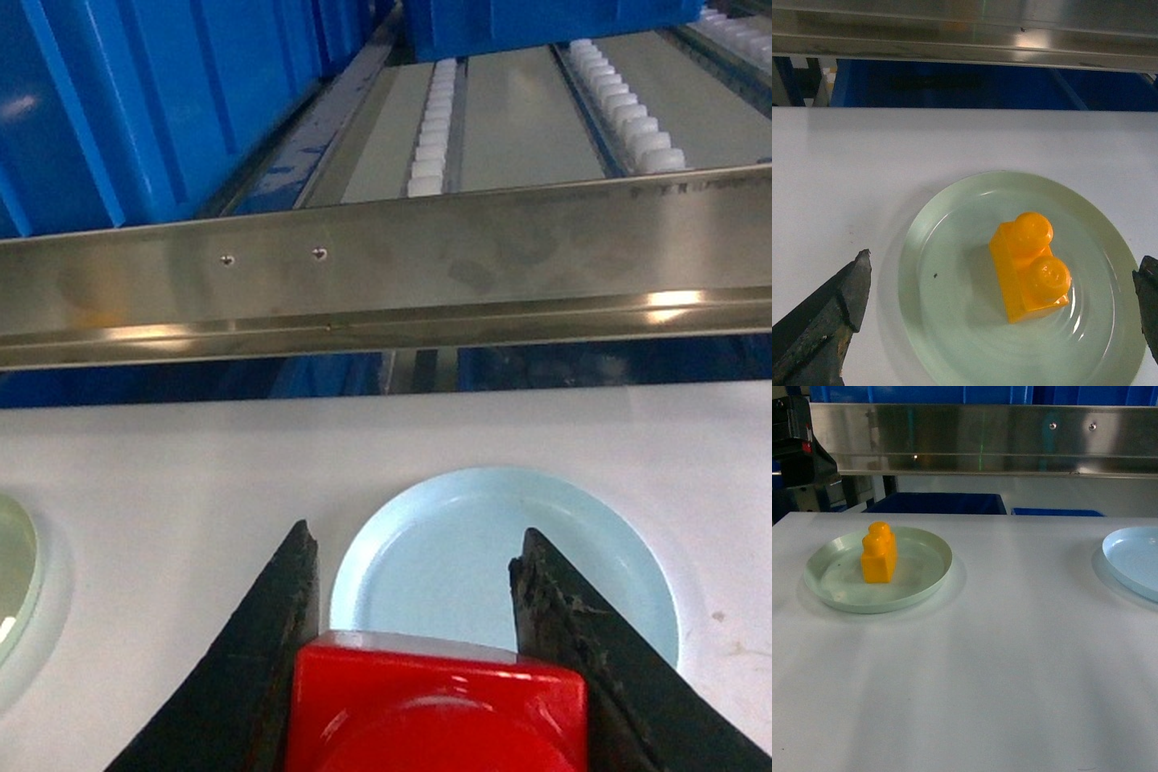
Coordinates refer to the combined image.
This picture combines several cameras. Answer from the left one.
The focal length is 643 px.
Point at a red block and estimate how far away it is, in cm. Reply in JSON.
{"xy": [437, 710], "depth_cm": 6.7}
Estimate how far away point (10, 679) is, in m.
0.39
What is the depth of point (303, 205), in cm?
37.8
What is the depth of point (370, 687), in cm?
7.1
